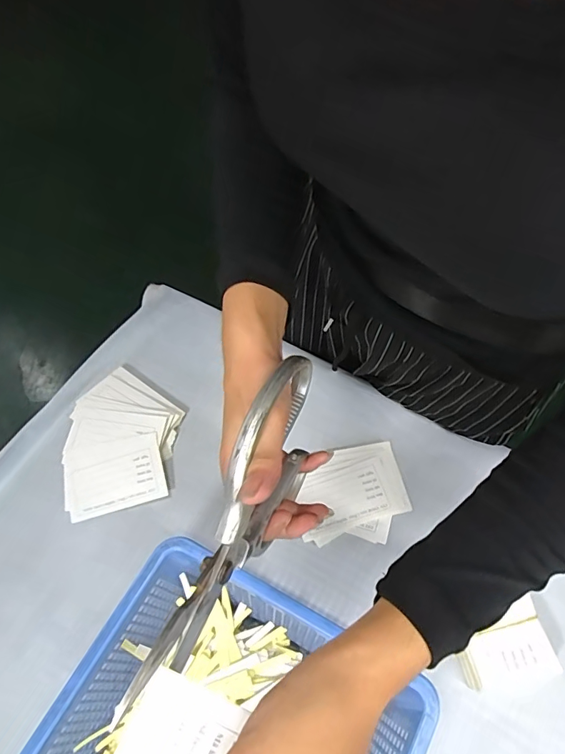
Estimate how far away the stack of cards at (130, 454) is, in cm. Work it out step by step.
Opposite edges: (120, 366), (120, 510)
True span ≈ 15.7 cm
Span in the image = 510 − 366 = 144 px
Focal length ≈ 470 px
Depth = focal length × true span / span in the image = 470 × 15.7 / 144 = 51.2 cm
